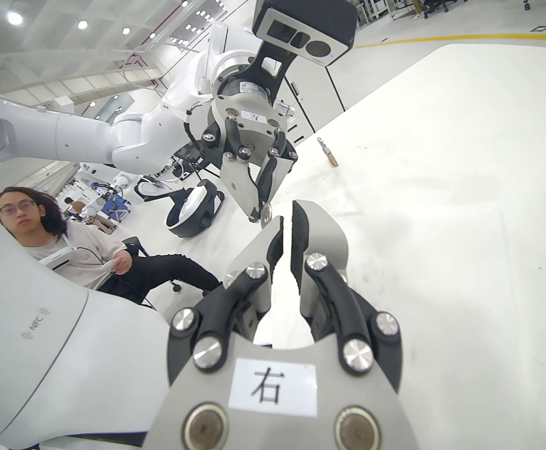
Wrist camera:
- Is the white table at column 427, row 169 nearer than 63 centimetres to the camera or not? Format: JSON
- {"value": true}
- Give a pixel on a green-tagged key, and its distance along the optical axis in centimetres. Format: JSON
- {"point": null, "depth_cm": null}
